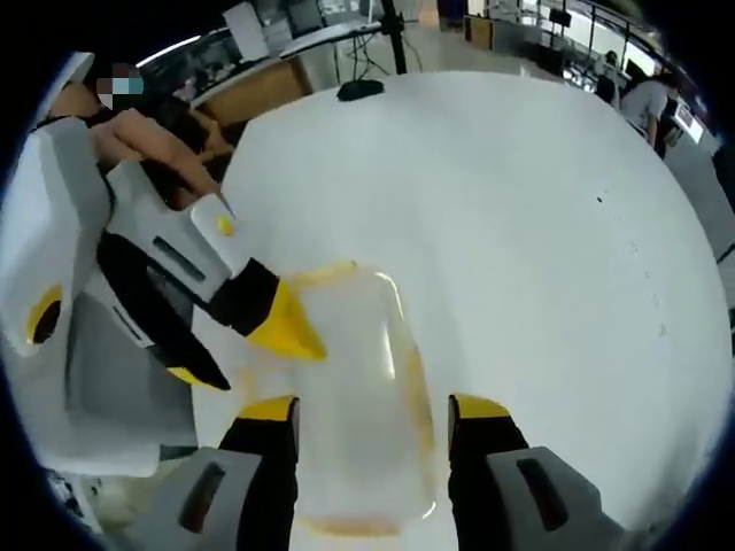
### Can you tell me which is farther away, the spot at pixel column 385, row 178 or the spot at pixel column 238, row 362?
The spot at pixel column 385, row 178.

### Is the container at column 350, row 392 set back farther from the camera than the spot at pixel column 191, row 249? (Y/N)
Y.

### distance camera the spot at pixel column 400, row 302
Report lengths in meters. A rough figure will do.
Around 0.22 m.

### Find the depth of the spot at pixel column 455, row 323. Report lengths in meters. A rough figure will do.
Around 0.20 m.

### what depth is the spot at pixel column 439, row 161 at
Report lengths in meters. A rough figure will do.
Around 0.28 m.

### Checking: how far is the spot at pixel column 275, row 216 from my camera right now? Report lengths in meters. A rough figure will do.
Around 0.29 m.

